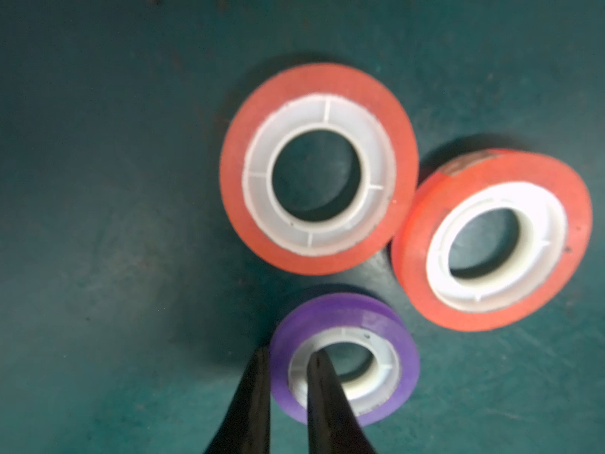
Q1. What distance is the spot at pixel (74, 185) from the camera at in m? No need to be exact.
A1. 0.07 m

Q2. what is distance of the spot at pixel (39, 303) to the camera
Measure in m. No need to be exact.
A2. 0.08 m

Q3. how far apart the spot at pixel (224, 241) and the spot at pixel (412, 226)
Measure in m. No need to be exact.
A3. 0.05 m

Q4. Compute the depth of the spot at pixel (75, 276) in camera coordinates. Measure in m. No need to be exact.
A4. 0.08 m

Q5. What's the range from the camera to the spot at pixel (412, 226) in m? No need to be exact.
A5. 0.07 m

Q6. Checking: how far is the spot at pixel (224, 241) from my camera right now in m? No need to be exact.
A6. 0.08 m

